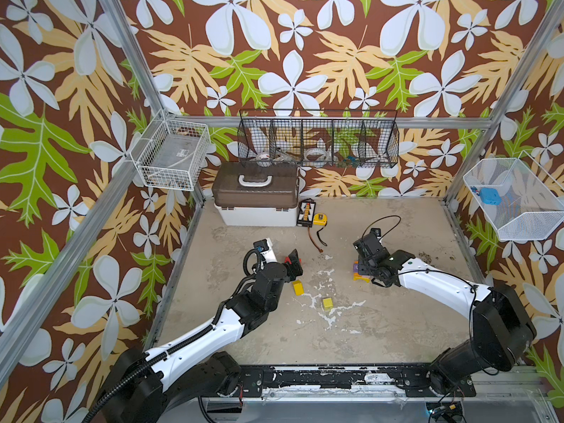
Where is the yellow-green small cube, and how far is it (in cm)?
(328, 305), 88.7 cm
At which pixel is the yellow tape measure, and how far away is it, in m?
(320, 218), 1.128 m
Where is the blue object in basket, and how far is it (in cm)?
(490, 196), 87.1 cm
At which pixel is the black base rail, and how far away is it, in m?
(314, 381), 0.763 m
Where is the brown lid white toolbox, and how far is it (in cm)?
(247, 195), 98.6 cm
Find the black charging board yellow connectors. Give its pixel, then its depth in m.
(307, 207), 1.171 m
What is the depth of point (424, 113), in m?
0.938
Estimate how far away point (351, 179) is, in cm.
118.7
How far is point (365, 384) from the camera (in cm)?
76.2
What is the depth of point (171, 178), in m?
0.800
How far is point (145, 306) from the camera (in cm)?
86.5
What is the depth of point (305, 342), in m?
0.834
